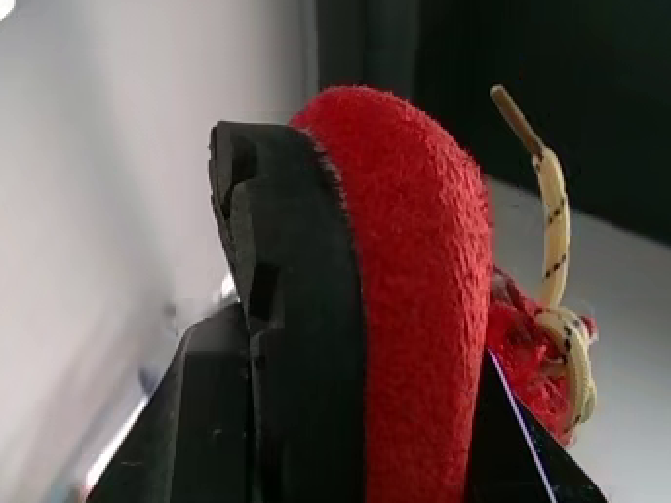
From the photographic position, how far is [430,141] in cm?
7.2

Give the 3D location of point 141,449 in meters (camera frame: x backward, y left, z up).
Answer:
(-0.067, 0.018, -0.018)

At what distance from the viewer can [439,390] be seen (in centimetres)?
6.3

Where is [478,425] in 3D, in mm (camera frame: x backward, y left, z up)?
(-72, -13, -16)

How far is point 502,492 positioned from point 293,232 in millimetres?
28

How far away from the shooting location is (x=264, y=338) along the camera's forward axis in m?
0.066

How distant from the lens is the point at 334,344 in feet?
0.210

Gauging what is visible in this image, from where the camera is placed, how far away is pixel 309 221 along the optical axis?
69mm

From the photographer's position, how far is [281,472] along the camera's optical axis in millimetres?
61

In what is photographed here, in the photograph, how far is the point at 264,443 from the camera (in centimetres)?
6.3

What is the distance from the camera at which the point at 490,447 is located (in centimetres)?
7.0

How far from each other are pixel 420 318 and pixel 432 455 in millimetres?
11

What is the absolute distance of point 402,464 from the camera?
0.062 m

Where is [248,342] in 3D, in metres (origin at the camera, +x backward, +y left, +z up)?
(-0.078, 0.009, -0.009)

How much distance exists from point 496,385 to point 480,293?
0.052ft
